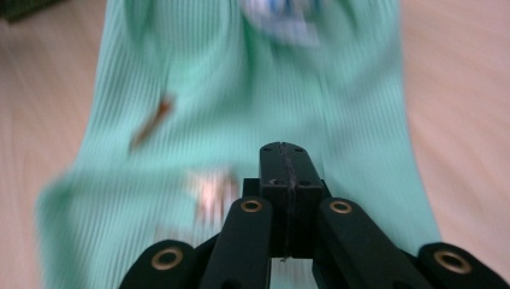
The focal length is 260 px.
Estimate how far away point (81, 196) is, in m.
0.147
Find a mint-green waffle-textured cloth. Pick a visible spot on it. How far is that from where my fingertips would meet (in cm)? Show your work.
Where the fingertips would meet: pixel (275, 159), depth: about 11.2 cm
Mint-green waffle-textured cloth: pixel (265, 93), depth: about 16.4 cm
Forward = object depth - fingertip depth = 16.4 - 11.2 = 5.2 cm
Right of the fingertips: about -0.2 cm
Down from the fingertips: about -3.8 cm
Distance = sqrt(forward^2 + right^2 + down^2) = sqrt(5.2^2 + (-0.2)^2 + (-3.8)^2) = 6.4 cm
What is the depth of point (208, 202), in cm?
13.7
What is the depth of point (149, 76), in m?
0.174
